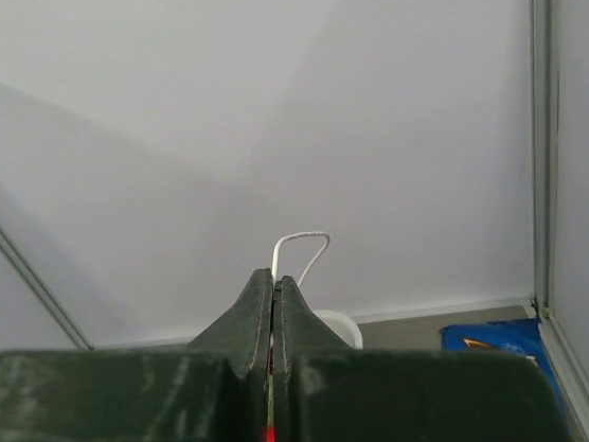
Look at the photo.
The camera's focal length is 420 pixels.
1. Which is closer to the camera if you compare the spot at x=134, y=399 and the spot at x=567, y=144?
spot at x=134, y=399
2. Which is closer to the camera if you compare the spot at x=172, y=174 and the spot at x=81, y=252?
spot at x=172, y=174
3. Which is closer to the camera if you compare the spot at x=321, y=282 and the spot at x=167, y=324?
spot at x=321, y=282
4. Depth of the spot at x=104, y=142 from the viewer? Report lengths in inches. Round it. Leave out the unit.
33
